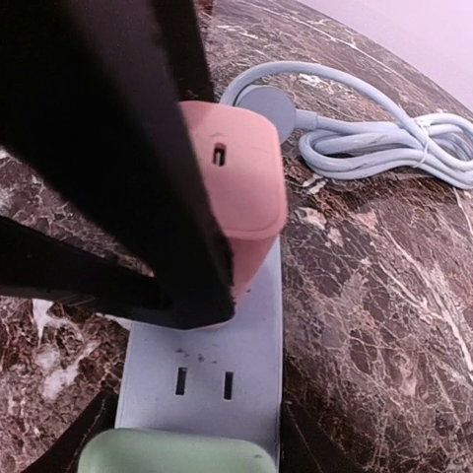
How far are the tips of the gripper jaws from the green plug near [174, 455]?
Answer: roughly 3.6 cm
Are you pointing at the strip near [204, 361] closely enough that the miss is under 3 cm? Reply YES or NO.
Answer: YES
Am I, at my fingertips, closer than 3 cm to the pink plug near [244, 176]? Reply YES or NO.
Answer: NO
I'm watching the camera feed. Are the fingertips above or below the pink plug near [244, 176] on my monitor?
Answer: below
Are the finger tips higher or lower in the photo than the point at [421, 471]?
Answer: higher
